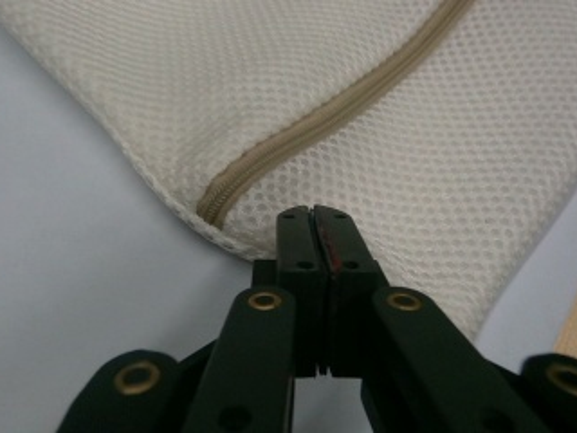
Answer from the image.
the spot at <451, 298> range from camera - 123 mm
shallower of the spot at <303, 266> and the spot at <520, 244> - The spot at <303, 266>
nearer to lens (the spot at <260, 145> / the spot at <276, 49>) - The spot at <260, 145>
